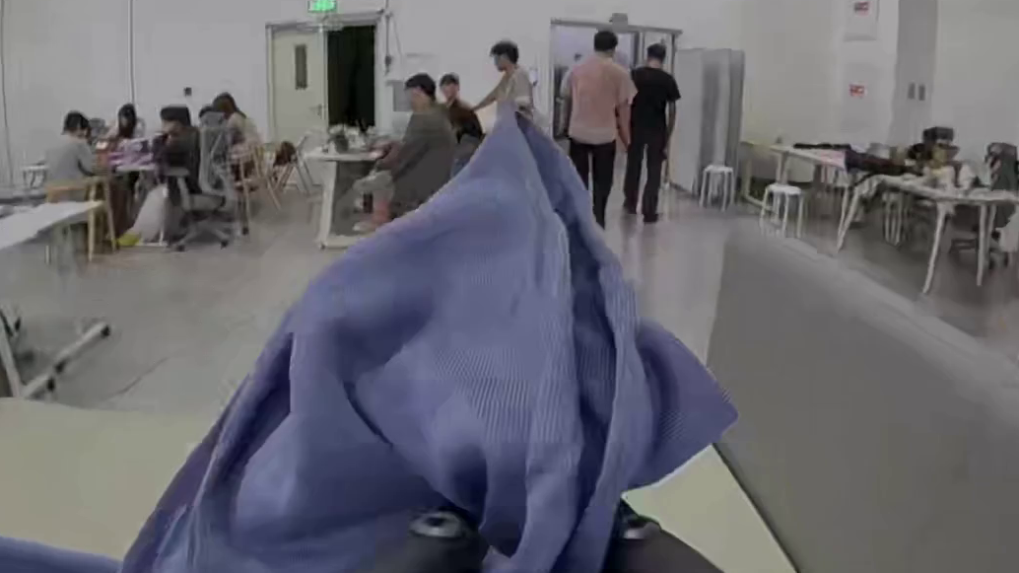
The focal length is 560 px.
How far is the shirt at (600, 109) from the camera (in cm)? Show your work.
True size ≈ 77.3 cm
Endpoints: (600, 55), (600, 143)
Apparent size = 143 − 55 = 88 px
Depth = focal length × true size ÷ apparent size = 560 × 77.3 ÷ 88 = 491.9 cm
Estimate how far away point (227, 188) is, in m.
4.196
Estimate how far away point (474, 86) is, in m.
6.691
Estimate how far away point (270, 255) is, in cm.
405.5
